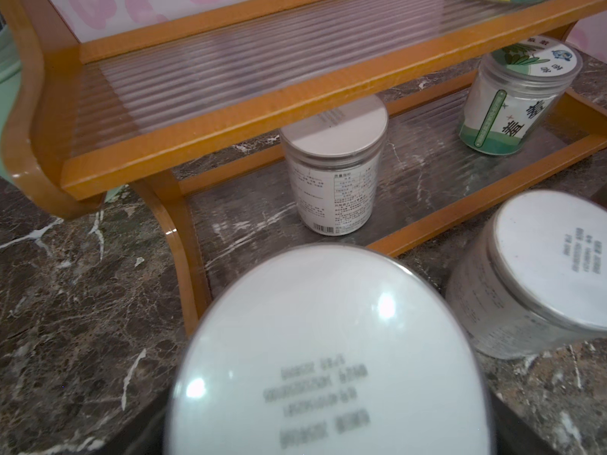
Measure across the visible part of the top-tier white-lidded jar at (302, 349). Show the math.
Physical size: about 8.0 cm
Edge pixels: (187, 349), (470, 349)
Size in pixels = 470 - 187 = 283 px
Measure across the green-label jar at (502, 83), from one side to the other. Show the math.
Physical size: about 8.3 cm
Edge pixels: (479, 65), (544, 116)
Size in pixels = sqrt((544 - 479)^2 + (116 - 65)^2) = 83 px
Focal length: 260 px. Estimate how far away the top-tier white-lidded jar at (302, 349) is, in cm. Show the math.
Depth = focal length * physical size / size in pixels = 260 * 8.0 / 283 = 7.3 cm
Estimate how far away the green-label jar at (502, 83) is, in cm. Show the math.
Depth = focal length * physical size / size in pixels = 260 * 8.3 / 83 = 26.0 cm
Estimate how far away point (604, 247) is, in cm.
14.7
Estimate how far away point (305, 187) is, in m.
0.212
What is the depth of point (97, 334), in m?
0.235
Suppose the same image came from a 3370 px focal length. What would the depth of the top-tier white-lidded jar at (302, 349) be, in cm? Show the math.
Depth = focal length * physical size / size in pixels = 3370 * 8.0 / 283 = 95.3 cm
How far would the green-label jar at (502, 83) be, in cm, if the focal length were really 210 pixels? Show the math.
Depth = focal length * physical size / size in pixels = 210 * 8.3 / 83 = 21.0 cm
